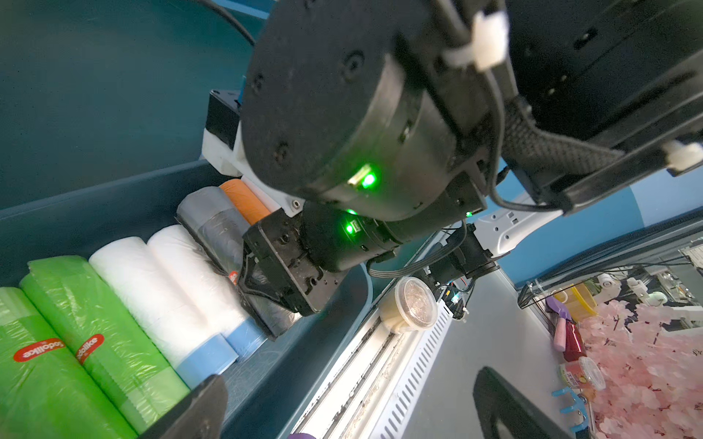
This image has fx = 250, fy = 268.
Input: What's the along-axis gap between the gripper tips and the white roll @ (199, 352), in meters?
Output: 0.081
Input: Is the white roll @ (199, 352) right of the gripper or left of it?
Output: left
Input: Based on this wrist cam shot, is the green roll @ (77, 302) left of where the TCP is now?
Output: yes
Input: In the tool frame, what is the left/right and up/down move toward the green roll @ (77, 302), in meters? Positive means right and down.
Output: [-0.200, 0.036]
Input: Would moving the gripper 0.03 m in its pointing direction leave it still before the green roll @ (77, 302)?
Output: yes
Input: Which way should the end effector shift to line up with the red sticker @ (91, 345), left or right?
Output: left
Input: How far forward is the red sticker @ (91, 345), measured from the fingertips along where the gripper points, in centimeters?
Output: 6.3
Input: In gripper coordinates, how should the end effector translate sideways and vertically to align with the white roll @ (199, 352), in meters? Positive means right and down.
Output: [-0.124, 0.089]
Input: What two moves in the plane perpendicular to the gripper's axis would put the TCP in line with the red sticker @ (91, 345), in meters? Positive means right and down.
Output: [-0.185, 0.059]
